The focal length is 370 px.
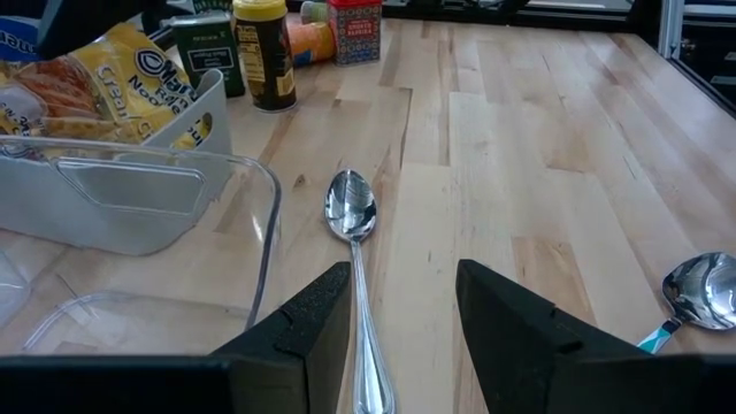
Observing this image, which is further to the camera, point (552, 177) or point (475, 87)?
point (475, 87)

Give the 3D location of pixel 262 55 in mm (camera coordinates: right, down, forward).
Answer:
(-107, -153, 367)

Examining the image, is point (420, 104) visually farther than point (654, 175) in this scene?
Yes

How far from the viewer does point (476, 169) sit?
0.334 metres

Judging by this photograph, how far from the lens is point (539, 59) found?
1.735 ft

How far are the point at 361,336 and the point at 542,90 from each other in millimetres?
391

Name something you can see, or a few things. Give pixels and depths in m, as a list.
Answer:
- spoon (351, 213): 0.269 m

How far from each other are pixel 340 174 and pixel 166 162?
12.0 centimetres

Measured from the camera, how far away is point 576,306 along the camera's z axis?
0.759 feet

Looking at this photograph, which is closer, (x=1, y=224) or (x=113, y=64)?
(x=113, y=64)

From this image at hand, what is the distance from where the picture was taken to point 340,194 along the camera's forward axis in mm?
276

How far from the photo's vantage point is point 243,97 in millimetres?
429

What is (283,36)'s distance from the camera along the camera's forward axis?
36.7 cm

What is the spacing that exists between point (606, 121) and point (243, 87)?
0.406m

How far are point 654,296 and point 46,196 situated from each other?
37.6cm

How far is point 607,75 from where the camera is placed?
49.2 centimetres

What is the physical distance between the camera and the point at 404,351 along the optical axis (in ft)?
0.684

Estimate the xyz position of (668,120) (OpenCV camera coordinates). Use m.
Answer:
(0.329, -0.100, 0.407)
